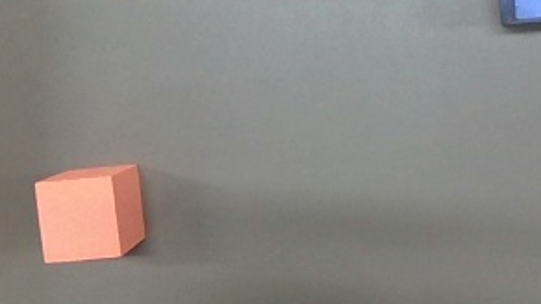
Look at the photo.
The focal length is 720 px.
After a horizontal flip of this frame, like a selfie preview, where would the block near (88, 206) appear: right or left?
Answer: Right.
If a curtain were drawn across the photo starting from the left edge, would the block near (88, 206) be hidden before the centre is?
Answer: Yes.
